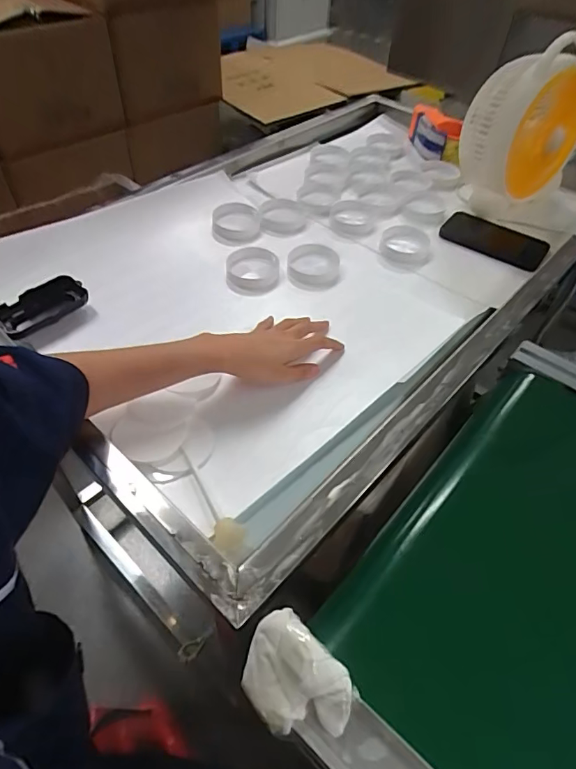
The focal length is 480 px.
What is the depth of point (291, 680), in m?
0.32
